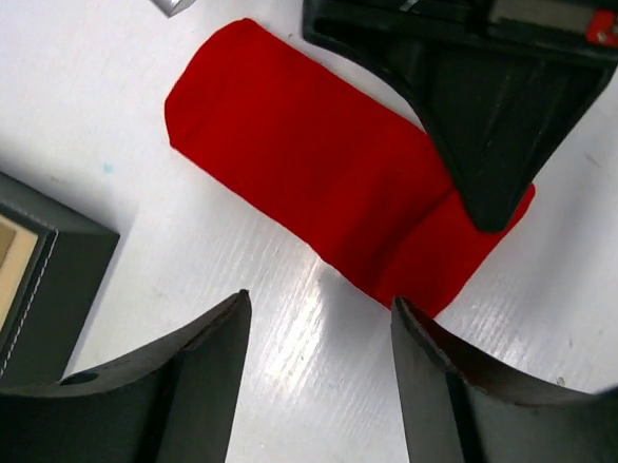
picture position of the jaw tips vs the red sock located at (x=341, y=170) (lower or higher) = lower
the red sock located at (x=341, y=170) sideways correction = 0.7cm right
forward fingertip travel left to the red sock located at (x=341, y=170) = 8.5cm
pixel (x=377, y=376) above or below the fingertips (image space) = below
